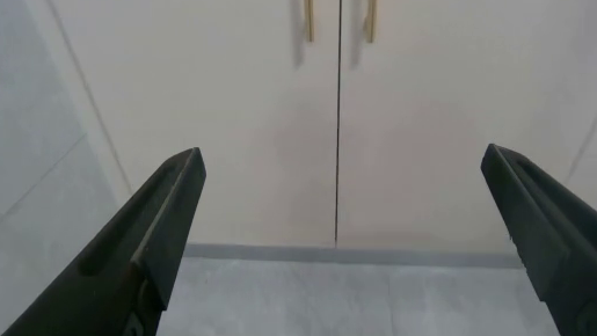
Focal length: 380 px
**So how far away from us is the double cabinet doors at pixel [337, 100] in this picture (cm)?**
about 59.8 centimetres

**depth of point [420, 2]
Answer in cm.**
about 49.4 centimetres

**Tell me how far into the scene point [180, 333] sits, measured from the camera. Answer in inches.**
about 32.4 inches

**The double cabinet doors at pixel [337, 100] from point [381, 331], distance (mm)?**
about 511 millimetres

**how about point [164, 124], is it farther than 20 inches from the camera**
yes

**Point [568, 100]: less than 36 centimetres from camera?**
no

